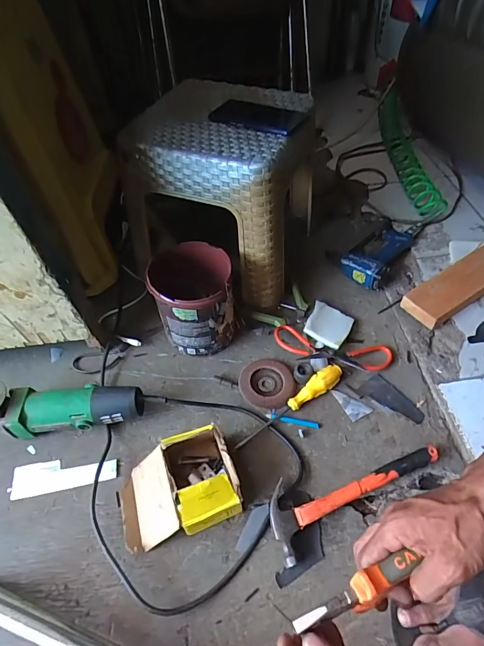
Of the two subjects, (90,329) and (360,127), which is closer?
(90,329)

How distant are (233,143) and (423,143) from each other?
76.8 cm

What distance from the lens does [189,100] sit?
704 mm

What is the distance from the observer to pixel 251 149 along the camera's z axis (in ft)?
1.92

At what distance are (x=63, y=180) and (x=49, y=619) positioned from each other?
648 millimetres

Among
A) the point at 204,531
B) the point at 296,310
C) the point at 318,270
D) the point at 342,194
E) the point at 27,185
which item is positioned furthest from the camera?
the point at 342,194

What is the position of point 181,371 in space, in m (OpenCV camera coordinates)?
(-0.108, 0.086, 0.682)

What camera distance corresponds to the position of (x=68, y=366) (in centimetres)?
69.9

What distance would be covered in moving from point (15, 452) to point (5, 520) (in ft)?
0.32

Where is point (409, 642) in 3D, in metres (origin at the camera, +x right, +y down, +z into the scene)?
(0.186, 0.354, 0.424)

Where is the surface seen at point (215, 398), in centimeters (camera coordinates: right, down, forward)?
(-4.4, 12.6, 64.3)

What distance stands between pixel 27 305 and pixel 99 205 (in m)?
0.29

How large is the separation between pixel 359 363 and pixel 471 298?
25.4cm

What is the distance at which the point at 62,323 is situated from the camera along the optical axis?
62.7 cm

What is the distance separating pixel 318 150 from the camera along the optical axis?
3.498 feet

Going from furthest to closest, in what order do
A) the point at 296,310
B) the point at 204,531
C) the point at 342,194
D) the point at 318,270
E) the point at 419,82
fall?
the point at 419,82 → the point at 342,194 → the point at 318,270 → the point at 296,310 → the point at 204,531

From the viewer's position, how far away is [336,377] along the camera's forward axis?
2.109 ft

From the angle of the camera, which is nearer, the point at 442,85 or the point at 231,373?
the point at 231,373

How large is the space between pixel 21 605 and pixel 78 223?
59.3 centimetres

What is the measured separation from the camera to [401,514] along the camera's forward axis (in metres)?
0.34

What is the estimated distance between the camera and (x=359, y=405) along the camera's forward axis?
2.049 feet

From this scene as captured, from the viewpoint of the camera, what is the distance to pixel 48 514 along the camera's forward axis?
54.1 cm

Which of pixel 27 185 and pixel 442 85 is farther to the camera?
pixel 442 85
